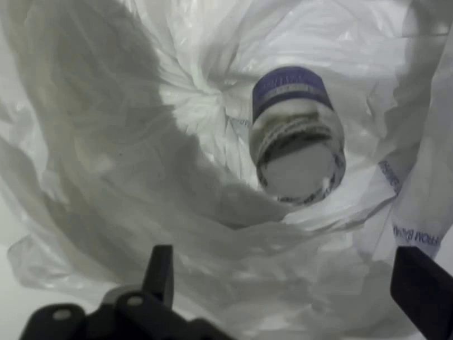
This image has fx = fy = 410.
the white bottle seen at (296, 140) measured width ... 1.7 in
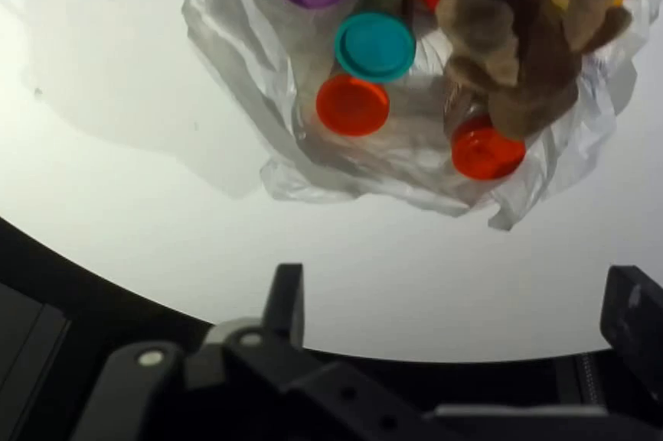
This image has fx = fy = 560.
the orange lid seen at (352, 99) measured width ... 2.0 in
